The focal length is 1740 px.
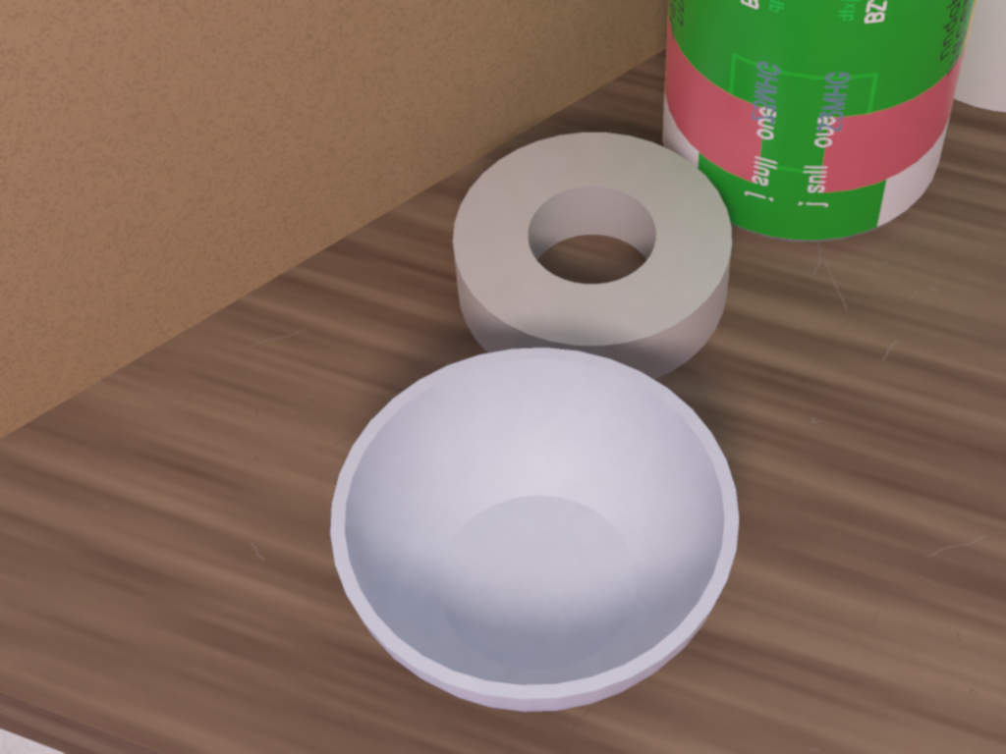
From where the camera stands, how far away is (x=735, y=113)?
0.420 m

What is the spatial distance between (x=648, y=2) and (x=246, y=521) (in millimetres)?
182

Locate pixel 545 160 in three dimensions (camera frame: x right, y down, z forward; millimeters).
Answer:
(11, -56, 448)

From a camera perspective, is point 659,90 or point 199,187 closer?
point 199,187

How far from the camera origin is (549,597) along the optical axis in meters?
0.391

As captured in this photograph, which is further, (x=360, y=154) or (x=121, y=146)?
(x=360, y=154)

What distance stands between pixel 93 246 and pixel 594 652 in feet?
0.487

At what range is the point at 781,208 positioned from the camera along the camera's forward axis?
0.439 m

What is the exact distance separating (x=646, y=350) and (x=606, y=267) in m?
0.040

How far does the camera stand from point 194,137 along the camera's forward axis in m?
0.401

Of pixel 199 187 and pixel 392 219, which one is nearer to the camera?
pixel 199 187

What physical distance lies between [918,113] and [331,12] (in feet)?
0.467

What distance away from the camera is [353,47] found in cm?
41.4

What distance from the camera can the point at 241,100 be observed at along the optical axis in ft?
1.321

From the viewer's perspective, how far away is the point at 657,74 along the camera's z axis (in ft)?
1.610

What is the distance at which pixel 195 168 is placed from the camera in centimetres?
40.8

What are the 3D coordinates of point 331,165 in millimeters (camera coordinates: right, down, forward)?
(-43, -53, 438)
